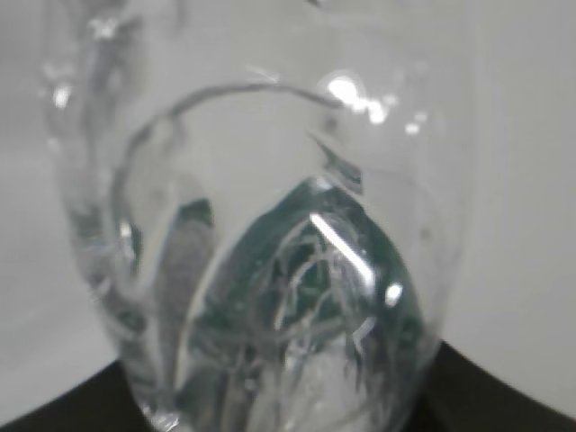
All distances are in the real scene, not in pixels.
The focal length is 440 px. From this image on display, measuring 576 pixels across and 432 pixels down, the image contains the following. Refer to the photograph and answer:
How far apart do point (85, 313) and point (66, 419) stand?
0.734 ft

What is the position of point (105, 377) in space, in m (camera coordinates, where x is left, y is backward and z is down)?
(0.030, -0.073, 0.029)

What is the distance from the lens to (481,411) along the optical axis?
6.2cm

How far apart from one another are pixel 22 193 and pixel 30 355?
84 millimetres

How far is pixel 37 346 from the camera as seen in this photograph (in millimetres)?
233

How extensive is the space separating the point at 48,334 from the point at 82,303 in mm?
25

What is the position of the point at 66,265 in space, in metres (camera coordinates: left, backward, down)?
(0.126, -0.250, 0.037)

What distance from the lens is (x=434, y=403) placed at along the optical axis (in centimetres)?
6.4

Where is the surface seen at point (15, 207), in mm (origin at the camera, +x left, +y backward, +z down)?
(137, -223, 4)

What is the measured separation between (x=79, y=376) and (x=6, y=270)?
80mm

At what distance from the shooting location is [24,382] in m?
0.226

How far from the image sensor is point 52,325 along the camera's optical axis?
0.241 m

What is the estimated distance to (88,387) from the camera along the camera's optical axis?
0.228 ft

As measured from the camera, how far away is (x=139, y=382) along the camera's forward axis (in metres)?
0.071

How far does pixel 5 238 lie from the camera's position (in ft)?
0.714

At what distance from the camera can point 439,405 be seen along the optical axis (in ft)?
0.208
